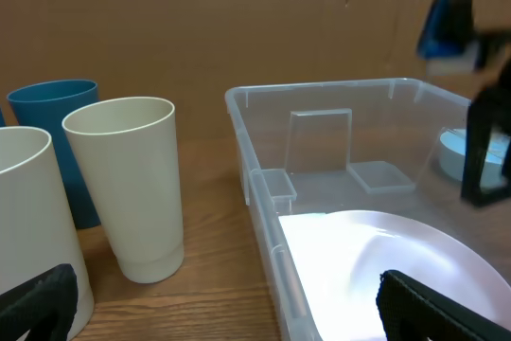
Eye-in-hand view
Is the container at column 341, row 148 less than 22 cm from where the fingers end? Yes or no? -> no
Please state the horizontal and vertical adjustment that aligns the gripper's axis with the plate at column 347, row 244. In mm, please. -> Aligning the claw with the plate at column 347, row 244 in the tool frame takes 122 mm to the right and 136 mm down.
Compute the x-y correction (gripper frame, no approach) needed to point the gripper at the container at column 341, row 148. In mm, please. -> Shift 169 mm to the right and 103 mm down.
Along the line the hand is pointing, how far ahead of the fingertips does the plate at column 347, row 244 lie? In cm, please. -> Estimated 18.2 cm.
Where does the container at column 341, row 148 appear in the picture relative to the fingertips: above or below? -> In the picture, the container at column 341, row 148 is above the fingertips.
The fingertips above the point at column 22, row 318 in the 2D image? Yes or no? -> Yes.
